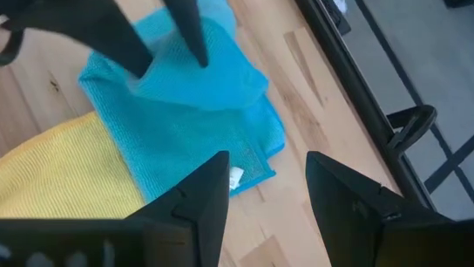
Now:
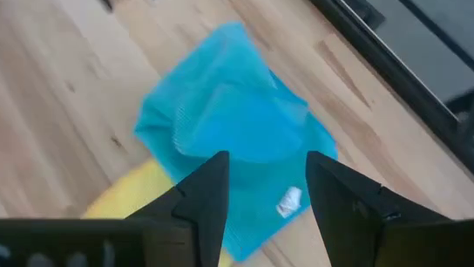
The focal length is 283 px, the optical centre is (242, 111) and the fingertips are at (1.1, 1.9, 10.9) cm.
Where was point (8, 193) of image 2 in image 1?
out of view
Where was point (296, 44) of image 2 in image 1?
[267, 27]
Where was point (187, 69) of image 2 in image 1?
[152, 24]
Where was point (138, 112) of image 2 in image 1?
[85, 59]
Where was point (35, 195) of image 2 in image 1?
out of view
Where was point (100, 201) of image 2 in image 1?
[26, 146]
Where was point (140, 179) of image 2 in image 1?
[77, 130]
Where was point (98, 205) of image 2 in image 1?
[23, 151]
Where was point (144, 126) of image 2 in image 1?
[89, 75]
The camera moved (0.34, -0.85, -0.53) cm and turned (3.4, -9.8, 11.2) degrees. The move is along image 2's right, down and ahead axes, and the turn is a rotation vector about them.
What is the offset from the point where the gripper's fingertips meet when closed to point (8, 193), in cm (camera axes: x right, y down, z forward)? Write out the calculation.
Match in image 1: out of view, so can't triangulate
Estimated depth ≈ 24.1 cm
Right of the camera ≈ -20.2 cm
Down from the camera ≈ 7.0 cm
From the fingertips = (right, down, depth) - fingertips = (-20.2, 7.0, 24.1) - (1.1, 1.9, 10.9) = (-21.3, 5.1, 13.2) cm
Between the fingers? no
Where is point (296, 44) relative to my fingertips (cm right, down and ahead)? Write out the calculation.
Match in image 1: (267, 27)
Lens distortion: small
Corrected for the turn = (267, 27) rotated by (-3.4, 9.8, -11.2) degrees = (300, 35)
Disparity in y = 35 - 44 = -9 px, too small to triangulate
Estimated depth ≈ 35.2 cm
Right of the camera = (x - centre x) * depth / focal length = (296 - 242) * 35.2 / 283 = 6.7 cm
Down from the camera = (y - centre y) * depth / focal length = (44 - 111) * 35.2 / 283 = -8.3 cm
From the fingertips = (right, down, depth) - fingertips = (6.7, -8.3, 35.2) - (1.1, 1.9, 10.9) = (5.6, -10.2, 24.3) cm
Between the fingers? no
